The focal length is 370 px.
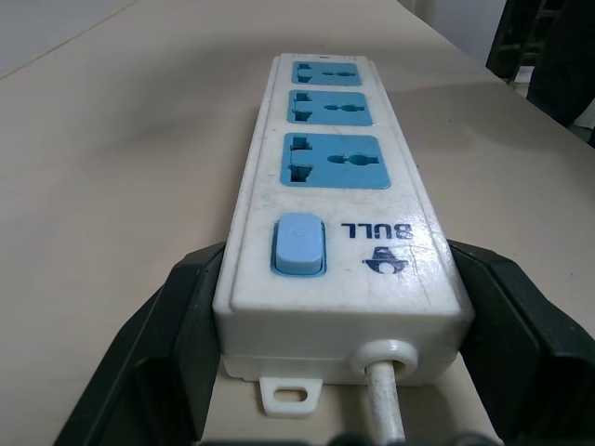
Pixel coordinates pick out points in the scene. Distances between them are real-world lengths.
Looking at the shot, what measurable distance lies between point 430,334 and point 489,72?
0.291 m

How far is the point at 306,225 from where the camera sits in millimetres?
88

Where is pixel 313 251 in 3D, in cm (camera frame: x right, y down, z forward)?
(0.3, 0.6, 8.2)

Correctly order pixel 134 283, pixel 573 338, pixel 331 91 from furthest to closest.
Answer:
1. pixel 331 91
2. pixel 134 283
3. pixel 573 338

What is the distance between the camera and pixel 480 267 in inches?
3.03

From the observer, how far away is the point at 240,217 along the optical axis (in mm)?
95

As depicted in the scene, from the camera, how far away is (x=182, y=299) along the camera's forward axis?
6.7 cm

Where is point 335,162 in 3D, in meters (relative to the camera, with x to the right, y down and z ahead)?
(0.012, -0.020, 0.121)

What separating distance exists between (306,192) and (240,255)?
2.9 cm

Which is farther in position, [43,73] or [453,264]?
[43,73]

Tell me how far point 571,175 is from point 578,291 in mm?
85

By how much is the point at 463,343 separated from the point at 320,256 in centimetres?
3.8

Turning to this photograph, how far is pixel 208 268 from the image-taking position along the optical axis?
79 millimetres

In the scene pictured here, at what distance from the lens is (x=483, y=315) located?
7.4 centimetres

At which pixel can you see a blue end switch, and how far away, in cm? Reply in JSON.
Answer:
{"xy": [297, 243], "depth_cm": 8.3}

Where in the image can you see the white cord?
(383, 400)

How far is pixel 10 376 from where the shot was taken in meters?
0.096

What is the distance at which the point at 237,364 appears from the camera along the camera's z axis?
0.290 feet

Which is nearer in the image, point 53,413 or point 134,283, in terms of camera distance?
point 53,413
